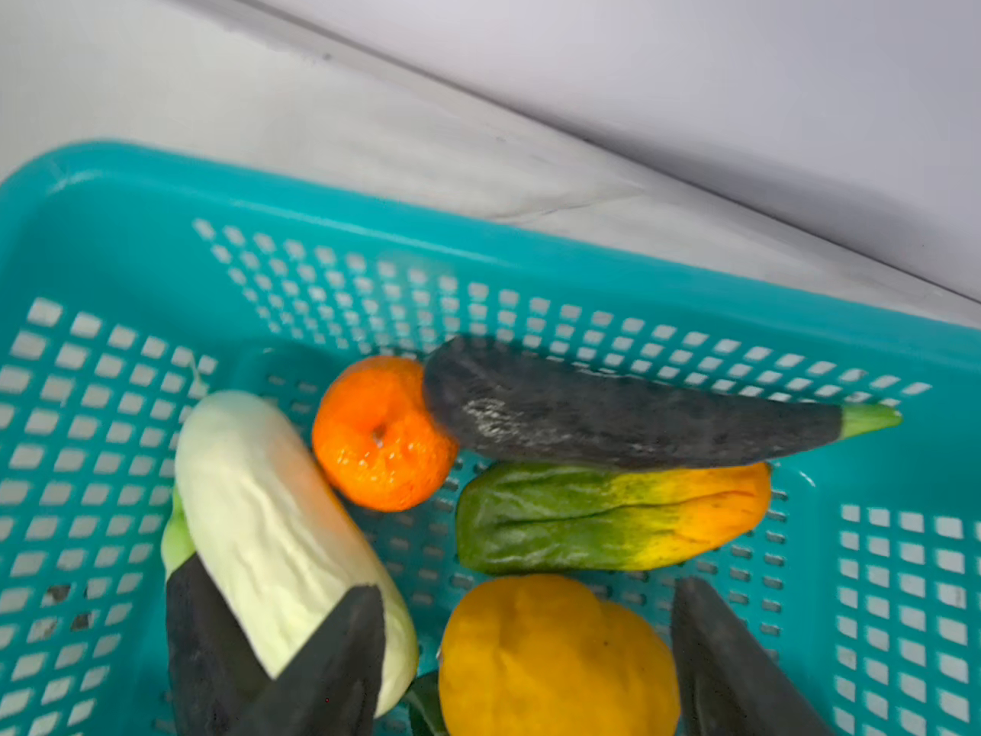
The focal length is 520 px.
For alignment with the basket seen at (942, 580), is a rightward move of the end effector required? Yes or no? yes
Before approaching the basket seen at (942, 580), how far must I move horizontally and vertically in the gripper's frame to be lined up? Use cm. 15.1cm right and 7.4cm down
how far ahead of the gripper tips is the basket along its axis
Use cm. 6.1cm
